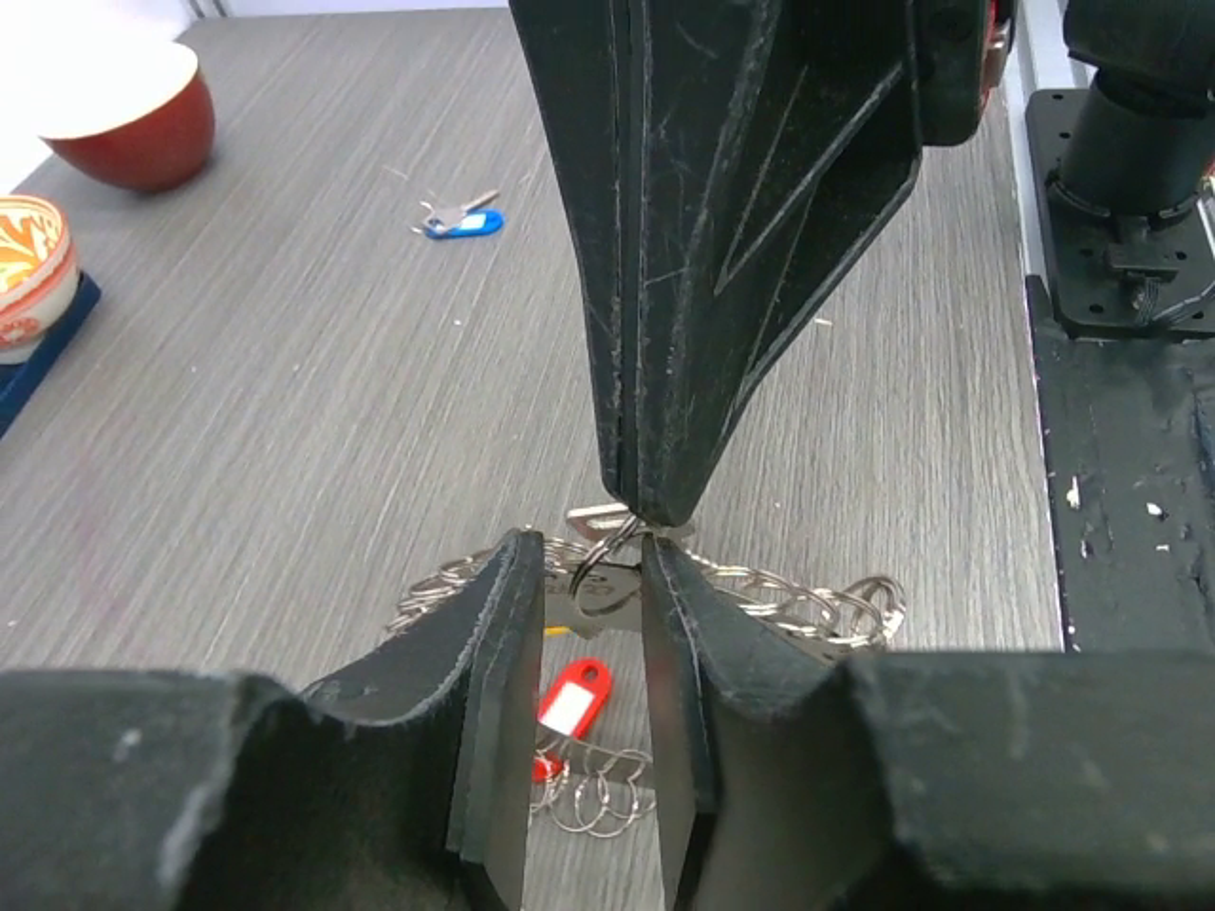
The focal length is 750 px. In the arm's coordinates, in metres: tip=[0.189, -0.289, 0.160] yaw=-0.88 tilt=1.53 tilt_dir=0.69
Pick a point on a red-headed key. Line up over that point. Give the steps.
Red-headed key: pixel (579, 691)
Going straight down, the gripper lands at: (595, 558)
Error right in the picture: about -0.028 m
Error up in the picture: about 0.022 m (measured parallel to the ground, though from here the point appears below the landing spot)
Picture right, in the arm's axes = (cos(yaw), sin(yaw)) = (cos(-0.88), sin(-0.88)) = (0.637, -0.771)
Picture up, in the arm's axes = (-sin(yaw), cos(yaw)) = (0.771, 0.637)
Move = error right * picture right + error up * picture up = -0.028 * (0.637, -0.771) + 0.022 * (0.771, 0.637) = (-0.001, 0.036) m
Goal = tip + move = (0.189, -0.289) + (-0.001, 0.036) = (0.188, -0.253) m
Length of the move = sqrt((-0.001)^2 + 0.036^2) = 0.036 m
Lined up already (within 0.02 m)? 0.036 >= 0.02, so no
